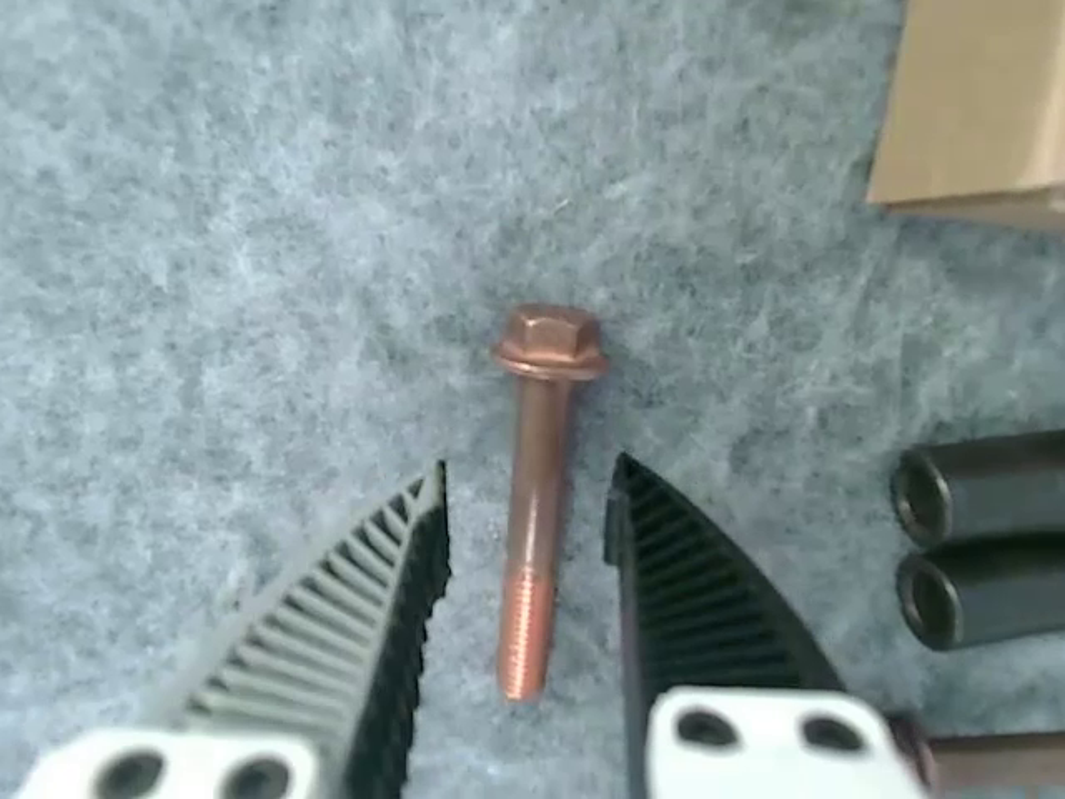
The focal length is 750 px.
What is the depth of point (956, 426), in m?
0.136
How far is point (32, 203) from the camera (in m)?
0.123
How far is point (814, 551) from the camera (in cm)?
14.1
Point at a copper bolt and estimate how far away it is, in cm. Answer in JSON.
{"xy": [536, 500], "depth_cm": 13.1}
